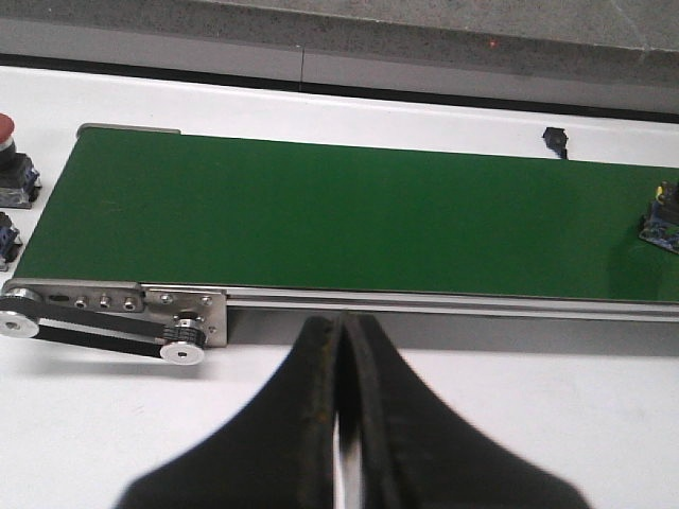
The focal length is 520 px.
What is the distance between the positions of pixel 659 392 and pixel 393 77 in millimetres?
400

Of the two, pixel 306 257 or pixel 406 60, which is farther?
pixel 406 60

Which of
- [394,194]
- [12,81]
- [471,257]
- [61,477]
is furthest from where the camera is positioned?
[12,81]

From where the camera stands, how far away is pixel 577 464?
35.1 cm

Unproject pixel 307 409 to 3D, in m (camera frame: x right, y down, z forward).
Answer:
(-0.005, 0.026, 0.075)

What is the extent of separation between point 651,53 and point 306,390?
636 mm

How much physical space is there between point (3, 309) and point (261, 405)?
0.281 m

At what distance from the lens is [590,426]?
14.55 inches

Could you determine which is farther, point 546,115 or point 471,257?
point 546,115

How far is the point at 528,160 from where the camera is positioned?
0.452 m

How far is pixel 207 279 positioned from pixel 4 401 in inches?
5.89

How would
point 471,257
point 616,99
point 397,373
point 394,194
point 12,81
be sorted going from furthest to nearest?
point 616,99 > point 12,81 > point 394,194 > point 471,257 > point 397,373

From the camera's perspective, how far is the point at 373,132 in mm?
568

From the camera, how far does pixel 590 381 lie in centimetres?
39.4

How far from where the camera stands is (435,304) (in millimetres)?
350

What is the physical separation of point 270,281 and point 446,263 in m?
0.123

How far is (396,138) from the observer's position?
56.4 centimetres

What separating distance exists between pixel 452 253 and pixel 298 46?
1.020 ft

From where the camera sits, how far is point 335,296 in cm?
33.7

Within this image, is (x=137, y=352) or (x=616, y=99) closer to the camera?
(x=137, y=352)

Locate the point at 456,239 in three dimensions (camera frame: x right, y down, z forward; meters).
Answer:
(0.085, 0.006, 0.380)

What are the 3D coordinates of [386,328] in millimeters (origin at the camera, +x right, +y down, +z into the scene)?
(36, 76, 404)

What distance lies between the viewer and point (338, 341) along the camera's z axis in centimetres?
10.2
